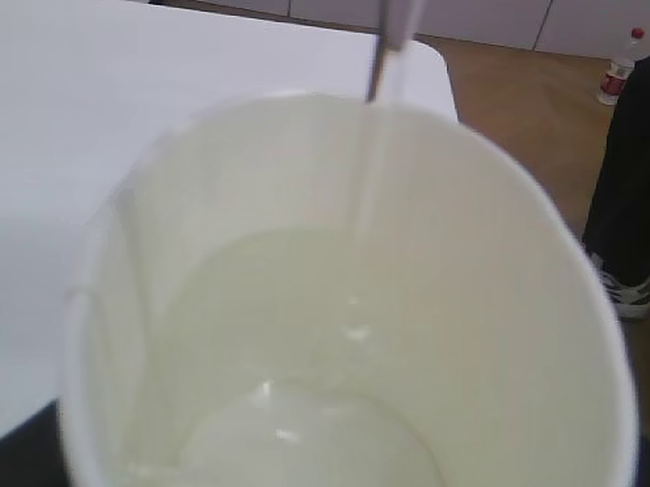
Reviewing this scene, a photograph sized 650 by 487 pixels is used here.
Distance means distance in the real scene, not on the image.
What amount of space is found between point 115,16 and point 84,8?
0.025m

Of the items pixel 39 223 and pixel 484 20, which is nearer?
pixel 39 223

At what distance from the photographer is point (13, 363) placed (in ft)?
0.807

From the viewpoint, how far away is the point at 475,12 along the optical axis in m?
2.107

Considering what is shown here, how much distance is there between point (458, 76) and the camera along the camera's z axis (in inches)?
78.25

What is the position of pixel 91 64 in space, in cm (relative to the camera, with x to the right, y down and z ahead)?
(-15.0, -11.4, 40.4)

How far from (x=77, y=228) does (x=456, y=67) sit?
6.210 ft

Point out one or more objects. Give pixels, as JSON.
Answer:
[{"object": "cup", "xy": [515, 300]}, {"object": "thin clear stream", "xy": [391, 24]}, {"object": "liquid", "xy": [319, 418]}]

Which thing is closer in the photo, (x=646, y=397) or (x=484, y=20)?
(x=646, y=397)

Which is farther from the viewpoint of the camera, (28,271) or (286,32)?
(286,32)

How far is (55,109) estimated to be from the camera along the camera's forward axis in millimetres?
364

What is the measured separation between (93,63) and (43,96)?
0.047m

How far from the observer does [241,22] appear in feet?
1.559

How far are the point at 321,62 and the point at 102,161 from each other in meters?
0.181

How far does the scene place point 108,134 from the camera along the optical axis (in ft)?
1.163

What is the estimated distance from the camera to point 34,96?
37.1 centimetres

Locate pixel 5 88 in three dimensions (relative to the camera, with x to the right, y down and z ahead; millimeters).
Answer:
(-188, -92, 372)

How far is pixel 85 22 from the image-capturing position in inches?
17.39
